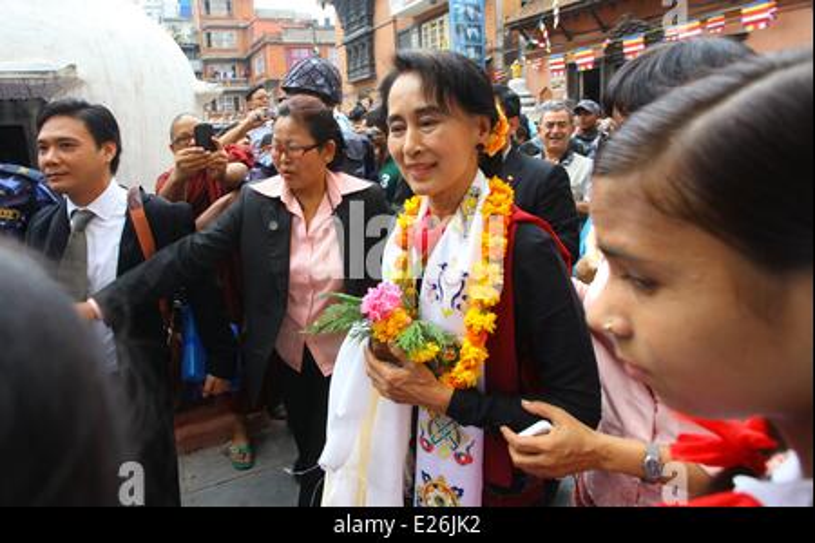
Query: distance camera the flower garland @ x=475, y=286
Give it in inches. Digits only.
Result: 46.3
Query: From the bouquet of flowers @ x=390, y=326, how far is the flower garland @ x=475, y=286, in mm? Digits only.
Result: 142
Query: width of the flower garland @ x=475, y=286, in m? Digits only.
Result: 0.160
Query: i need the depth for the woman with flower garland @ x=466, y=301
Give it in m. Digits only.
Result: 1.208
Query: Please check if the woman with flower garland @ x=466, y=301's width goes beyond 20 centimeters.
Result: Yep.
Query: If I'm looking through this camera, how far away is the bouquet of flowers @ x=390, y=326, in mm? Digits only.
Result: 1189
